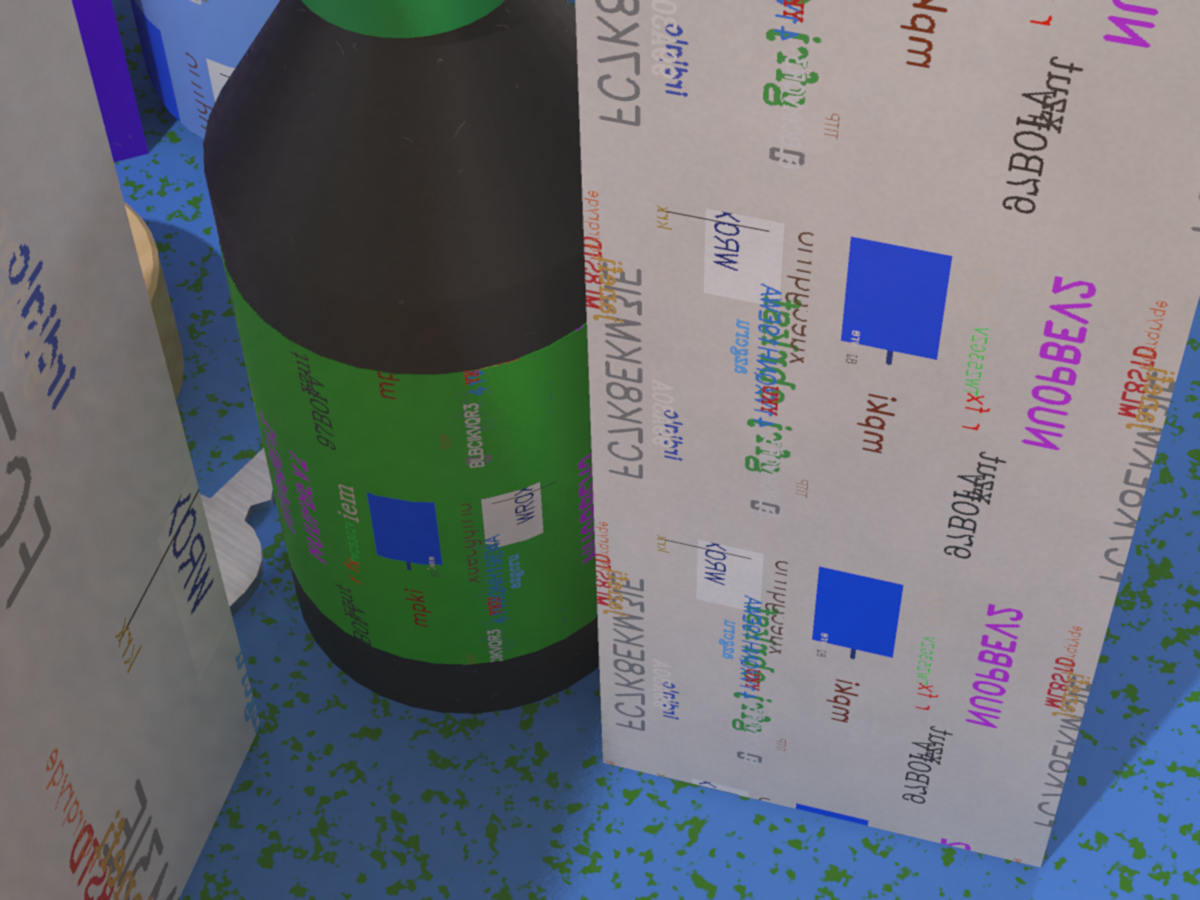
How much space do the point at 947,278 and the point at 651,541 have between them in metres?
0.072

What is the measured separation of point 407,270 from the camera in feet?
0.970

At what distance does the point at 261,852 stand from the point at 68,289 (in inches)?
4.84

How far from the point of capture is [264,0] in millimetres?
411

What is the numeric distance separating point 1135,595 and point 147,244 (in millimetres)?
177

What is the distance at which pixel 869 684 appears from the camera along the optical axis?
0.331 meters

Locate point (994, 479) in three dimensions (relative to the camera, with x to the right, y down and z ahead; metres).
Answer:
(0.048, 0.004, 0.287)

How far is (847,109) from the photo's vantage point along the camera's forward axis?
0.806 feet

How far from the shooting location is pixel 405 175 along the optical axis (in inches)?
11.46

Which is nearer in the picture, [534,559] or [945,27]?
[945,27]

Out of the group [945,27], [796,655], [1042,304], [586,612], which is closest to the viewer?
[945,27]

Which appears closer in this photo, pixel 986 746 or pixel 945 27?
pixel 945 27

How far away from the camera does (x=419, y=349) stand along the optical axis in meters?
0.305

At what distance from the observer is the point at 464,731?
37.5 cm

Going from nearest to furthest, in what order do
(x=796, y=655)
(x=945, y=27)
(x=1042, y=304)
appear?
1. (x=945, y=27)
2. (x=1042, y=304)
3. (x=796, y=655)

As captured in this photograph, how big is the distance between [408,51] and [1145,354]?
0.313 feet

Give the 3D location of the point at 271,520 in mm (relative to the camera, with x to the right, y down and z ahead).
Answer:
(-56, 12, 401)

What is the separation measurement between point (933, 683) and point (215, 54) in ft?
0.609

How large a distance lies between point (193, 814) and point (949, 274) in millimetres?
156

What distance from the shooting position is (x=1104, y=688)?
0.377 m

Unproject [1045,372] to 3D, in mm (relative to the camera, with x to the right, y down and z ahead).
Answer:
(51, -9, 269)

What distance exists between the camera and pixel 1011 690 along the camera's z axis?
0.322 m

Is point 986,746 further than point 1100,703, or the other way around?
point 1100,703
